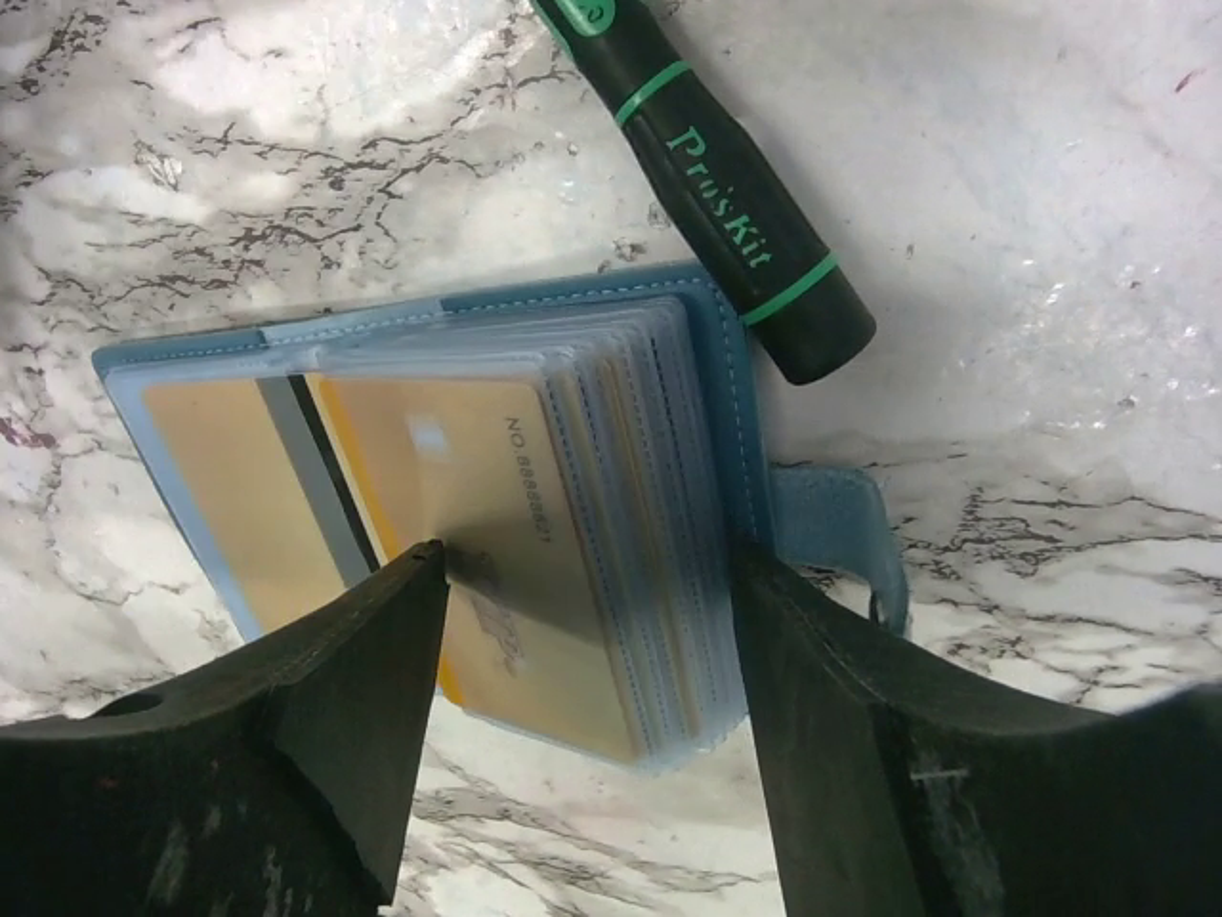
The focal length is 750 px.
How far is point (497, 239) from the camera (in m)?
0.138
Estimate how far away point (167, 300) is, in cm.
17.0
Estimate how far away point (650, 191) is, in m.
0.125
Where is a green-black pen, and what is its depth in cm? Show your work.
Pixel: (715, 182)
Opposite edges: (661, 201), (748, 140)
Span in pixels = √((748 − 661)² + (201 − 140)²) = 106 px
Physical span ≈ 1.5 cm
Distance = focal length × physical span / span in pixels = 750 × 1.5 / 106 = 10.6 cm
